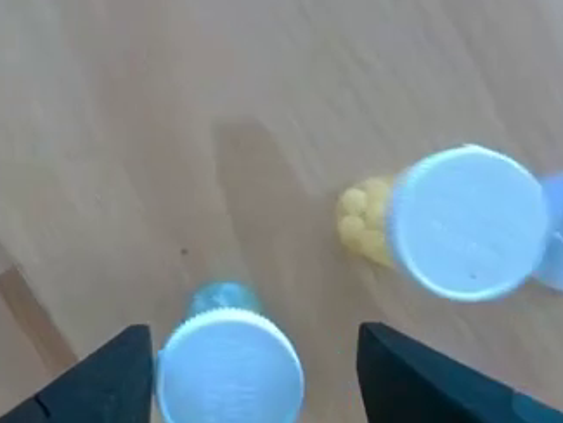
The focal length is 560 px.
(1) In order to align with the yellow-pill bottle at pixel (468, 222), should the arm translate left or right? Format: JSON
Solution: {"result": "right"}
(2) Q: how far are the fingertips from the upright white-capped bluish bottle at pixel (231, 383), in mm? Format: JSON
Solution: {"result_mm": 15}
